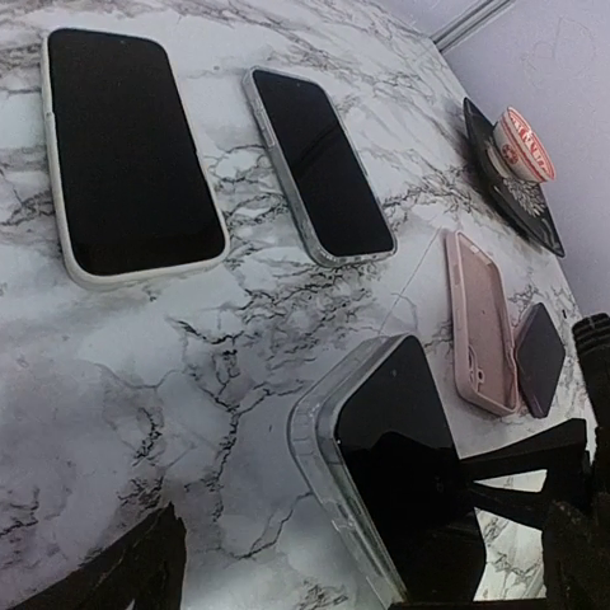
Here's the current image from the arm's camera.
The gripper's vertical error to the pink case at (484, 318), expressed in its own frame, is 2.4in down.
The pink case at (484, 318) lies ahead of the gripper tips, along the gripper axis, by 9.9in.
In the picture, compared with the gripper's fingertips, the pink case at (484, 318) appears higher.
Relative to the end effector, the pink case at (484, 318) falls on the right.
